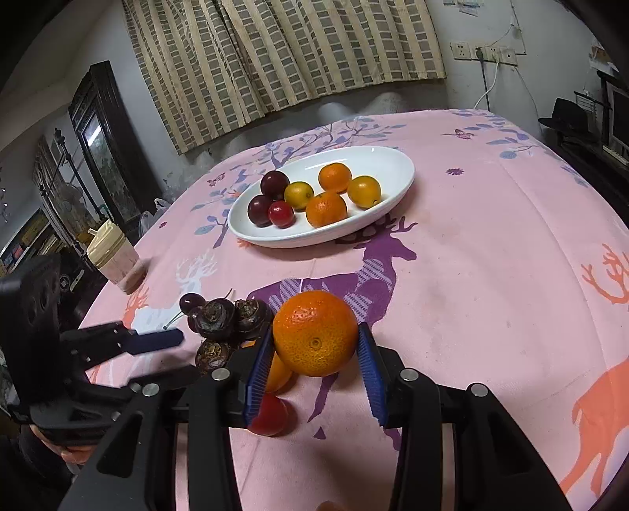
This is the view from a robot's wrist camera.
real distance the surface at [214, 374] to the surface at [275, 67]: 106.9 centimetres
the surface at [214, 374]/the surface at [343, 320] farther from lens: the surface at [343, 320]
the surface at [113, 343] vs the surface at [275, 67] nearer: the surface at [113, 343]
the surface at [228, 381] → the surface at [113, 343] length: 16.1 centimetres
